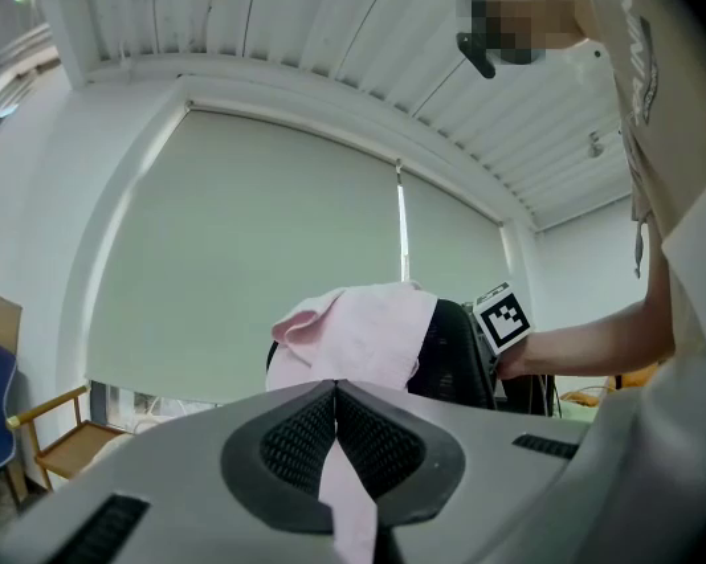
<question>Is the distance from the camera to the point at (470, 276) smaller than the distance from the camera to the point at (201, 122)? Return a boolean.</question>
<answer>false</answer>
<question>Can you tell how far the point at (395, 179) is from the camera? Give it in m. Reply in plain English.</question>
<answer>In this image, the depth of the point at (395, 179) is roughly 1.60 meters.</answer>
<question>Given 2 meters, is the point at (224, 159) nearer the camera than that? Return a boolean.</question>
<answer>true</answer>
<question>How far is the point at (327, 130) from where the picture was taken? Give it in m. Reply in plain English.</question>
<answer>Along the camera's viewing axis, the point at (327, 130) is 1.32 meters out.</answer>
